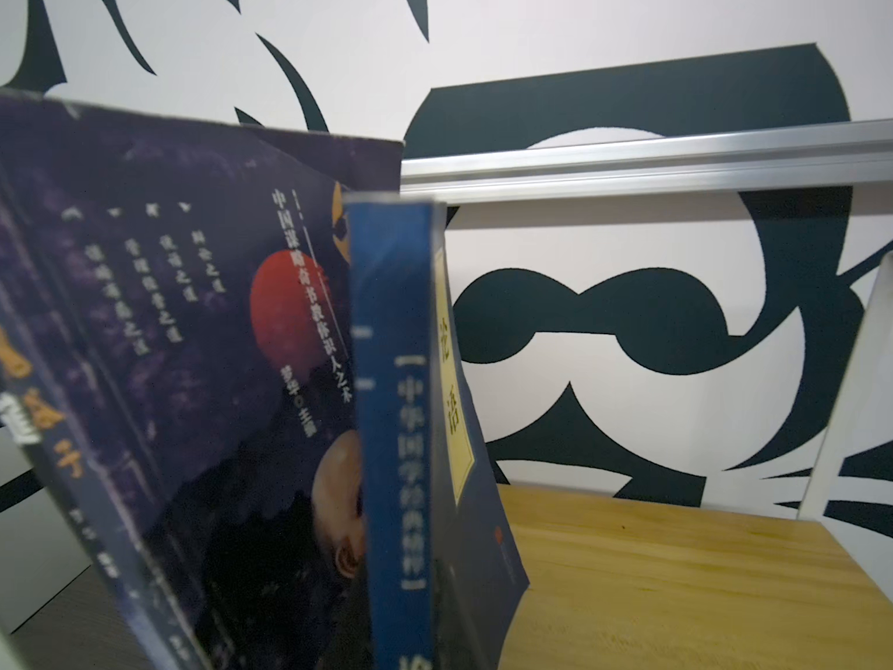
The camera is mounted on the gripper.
### offset fingertips→the dark purple book at [156, 362], gripper frame, all three axes
(Unit: cm) A rough figure will do. Tell me briefly.
5 centimetres to the left, 5 centimetres up and 1 centimetre forward.

